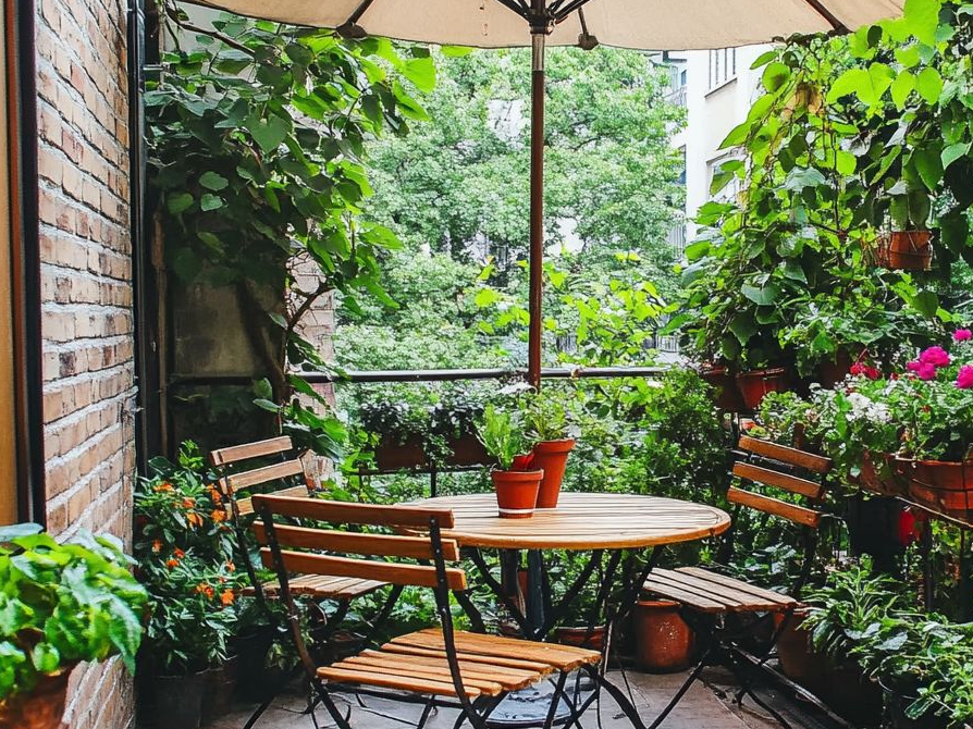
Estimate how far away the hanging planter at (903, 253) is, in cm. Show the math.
Edge pixels: (874, 250), (932, 250)
Physical span ≈ 18.7 cm
Apparent span = 932 - 874 = 58 px
Focal length ≈ 1110 px
Depth = focal length × physical span / apparent span = 1110 × 18.7 / 58 = 357.9 cm
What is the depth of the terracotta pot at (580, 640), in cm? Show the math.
Edge pixels: (555, 636), (605, 639)
Physical span ≈ 18.4 cm
Apparent span = √((605 - 555)² + (639 - 636)²) = 50 px
Depth = focal length × physical span / apparent span = 1110 × 18.4 / 50 = 408.5 cm
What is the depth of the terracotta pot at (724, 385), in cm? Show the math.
Edge pixels: (713, 364), (737, 413)
Physical span ≈ 22.1 cm
Apparent span = √((737 - 713)² + (413 - 364)²) = 55 px
Depth = focal length × physical span / apparent span = 1110 × 22.1 / 55 = 446.0 cm
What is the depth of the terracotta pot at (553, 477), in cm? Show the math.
Edge pixels: (558, 439), (537, 508)
Physical span ≈ 21.0 cm
Apparent span = √((558 - 537)² + (508 - 439)²) = 72 px
Depth = focal length × physical span / apparent span = 1110 × 21.0 / 72 = 323.8 cm
